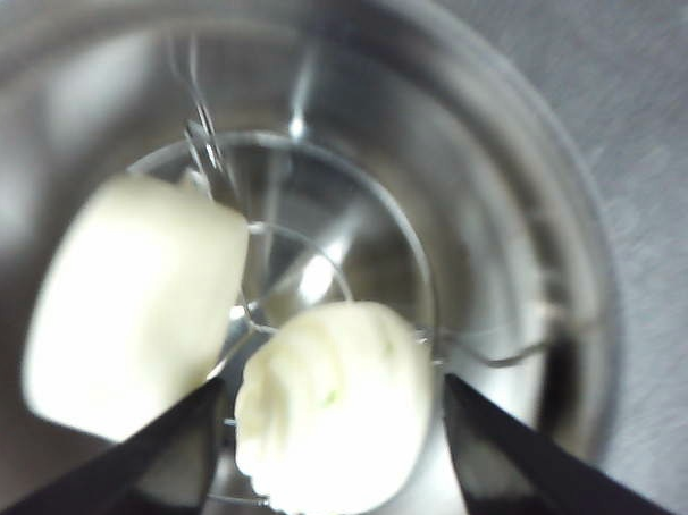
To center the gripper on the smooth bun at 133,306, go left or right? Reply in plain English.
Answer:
Relative to my fingers, the smooth bun at 133,306 is on my left.
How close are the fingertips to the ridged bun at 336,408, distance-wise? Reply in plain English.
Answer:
Straight-line range from the fingertips to the ridged bun at 336,408: 0.3 inches.
